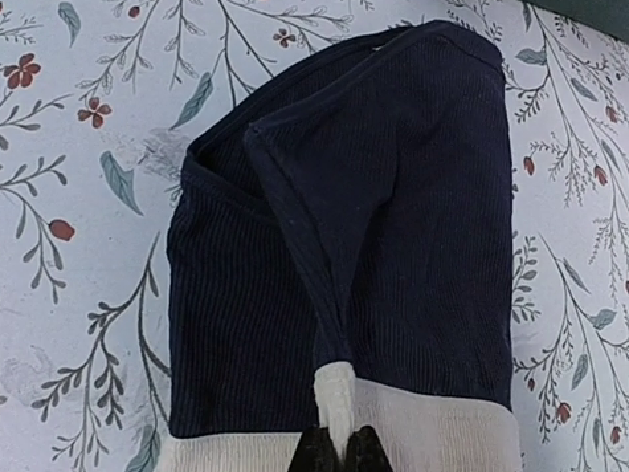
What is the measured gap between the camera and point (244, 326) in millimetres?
161

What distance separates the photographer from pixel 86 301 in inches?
6.13

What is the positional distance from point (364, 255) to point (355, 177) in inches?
1.34

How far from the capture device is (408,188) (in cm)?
19.9

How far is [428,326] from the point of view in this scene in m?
0.175

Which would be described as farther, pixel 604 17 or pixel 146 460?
pixel 604 17

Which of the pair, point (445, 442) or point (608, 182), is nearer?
point (445, 442)

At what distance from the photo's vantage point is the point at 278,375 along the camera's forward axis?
0.159 meters

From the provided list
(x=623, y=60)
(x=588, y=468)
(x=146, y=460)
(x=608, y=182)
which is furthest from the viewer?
(x=623, y=60)

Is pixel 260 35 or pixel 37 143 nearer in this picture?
pixel 37 143

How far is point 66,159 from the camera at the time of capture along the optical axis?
0.168 metres

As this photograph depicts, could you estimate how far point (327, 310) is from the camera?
160mm

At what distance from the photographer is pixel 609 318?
0.233m

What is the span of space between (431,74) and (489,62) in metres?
0.056

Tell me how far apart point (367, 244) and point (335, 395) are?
0.088 meters

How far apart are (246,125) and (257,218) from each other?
0.144ft

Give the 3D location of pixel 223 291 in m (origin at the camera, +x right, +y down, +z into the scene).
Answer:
(-0.033, 0.020, 0.162)

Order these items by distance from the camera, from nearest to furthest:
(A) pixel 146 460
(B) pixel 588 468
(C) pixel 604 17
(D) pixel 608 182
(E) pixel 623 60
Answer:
(A) pixel 146 460, (B) pixel 588 468, (D) pixel 608 182, (C) pixel 604 17, (E) pixel 623 60

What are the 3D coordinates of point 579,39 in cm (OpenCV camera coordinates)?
(23.0, -17.0, 31.9)

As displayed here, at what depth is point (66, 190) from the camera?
16.5 centimetres

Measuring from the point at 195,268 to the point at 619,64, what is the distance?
0.407 meters

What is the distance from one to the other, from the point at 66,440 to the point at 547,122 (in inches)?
12.38

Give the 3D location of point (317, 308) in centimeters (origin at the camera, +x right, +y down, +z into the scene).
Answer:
(0.1, 2.6, 16.2)
